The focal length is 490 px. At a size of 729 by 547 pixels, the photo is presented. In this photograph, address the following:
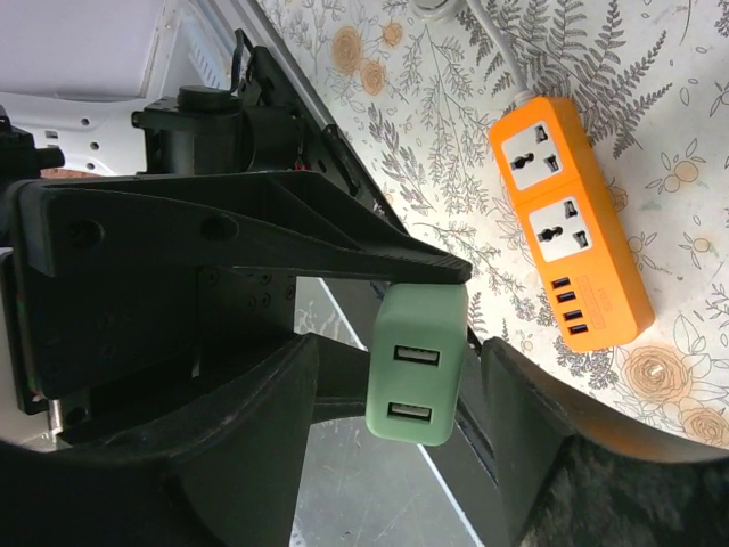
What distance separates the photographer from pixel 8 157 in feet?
0.78

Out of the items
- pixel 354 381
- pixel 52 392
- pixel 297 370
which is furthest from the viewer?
pixel 354 381

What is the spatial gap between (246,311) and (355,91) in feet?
1.00

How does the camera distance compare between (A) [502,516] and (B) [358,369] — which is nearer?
(B) [358,369]

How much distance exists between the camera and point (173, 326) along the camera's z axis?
169 mm

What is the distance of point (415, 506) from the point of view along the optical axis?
1.644 feet

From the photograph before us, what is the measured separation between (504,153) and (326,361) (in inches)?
7.83

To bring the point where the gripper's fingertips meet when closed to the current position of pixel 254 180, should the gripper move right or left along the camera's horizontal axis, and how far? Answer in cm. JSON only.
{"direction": "left", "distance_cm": 4.9}

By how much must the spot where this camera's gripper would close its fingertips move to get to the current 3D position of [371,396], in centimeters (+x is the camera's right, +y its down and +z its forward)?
(-0.8, 1.5, -0.8)

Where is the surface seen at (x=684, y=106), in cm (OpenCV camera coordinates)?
(17.8, -9.3, 26.0)

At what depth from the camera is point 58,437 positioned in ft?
0.50

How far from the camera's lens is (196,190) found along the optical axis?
0.515 ft

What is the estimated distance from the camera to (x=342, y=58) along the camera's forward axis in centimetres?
44.4

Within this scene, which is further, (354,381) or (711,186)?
(711,186)

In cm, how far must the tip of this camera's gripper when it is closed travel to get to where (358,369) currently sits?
4.3

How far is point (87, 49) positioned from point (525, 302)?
0.64m

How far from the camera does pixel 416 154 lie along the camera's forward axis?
0.41 m

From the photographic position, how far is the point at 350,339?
1.698ft

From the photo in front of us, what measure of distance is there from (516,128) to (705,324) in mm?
164

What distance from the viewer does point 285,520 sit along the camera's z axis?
10.4 centimetres

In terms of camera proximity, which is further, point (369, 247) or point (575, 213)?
point (575, 213)

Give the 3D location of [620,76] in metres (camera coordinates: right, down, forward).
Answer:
(0.152, -0.117, 0.281)

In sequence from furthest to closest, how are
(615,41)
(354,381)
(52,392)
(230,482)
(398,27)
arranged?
(398,27) → (615,41) → (354,381) → (52,392) → (230,482)

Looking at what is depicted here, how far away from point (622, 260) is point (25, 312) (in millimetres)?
287

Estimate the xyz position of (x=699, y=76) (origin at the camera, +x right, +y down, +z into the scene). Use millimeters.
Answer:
(181, -106, 252)

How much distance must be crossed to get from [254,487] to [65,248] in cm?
8.0

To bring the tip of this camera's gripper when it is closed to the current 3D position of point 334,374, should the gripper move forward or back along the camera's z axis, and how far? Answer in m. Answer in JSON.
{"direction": "forward", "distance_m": 0.032}
